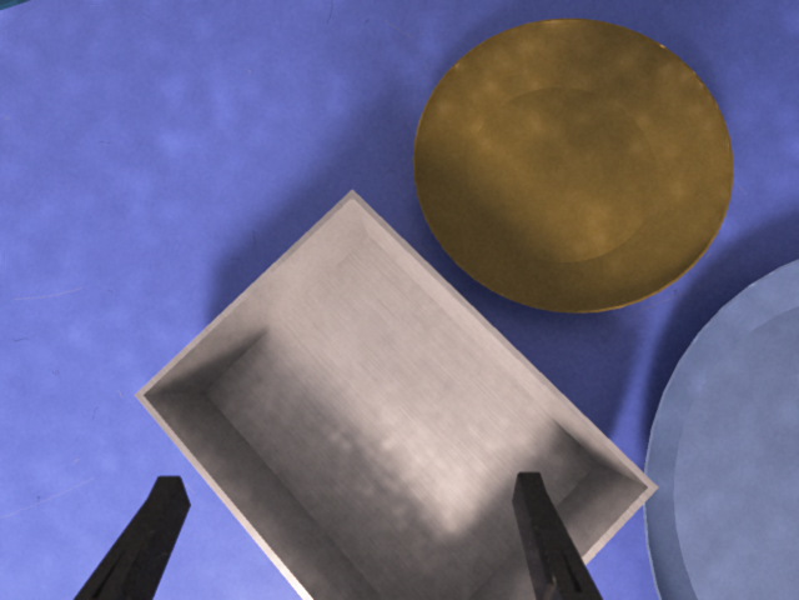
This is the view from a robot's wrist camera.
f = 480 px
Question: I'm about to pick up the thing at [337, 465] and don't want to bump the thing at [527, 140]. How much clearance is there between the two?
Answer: 0.014 m

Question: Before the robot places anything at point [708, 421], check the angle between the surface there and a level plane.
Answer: 0°

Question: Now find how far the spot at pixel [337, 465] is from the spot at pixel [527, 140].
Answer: 0.178 m

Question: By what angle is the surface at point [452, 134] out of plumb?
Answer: 66°

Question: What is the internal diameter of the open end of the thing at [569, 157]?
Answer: 0.140 m

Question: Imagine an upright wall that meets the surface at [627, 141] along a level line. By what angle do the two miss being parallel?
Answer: 90°

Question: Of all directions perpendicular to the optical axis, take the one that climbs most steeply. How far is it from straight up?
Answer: 80°

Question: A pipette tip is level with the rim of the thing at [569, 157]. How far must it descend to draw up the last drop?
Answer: 0.015 m

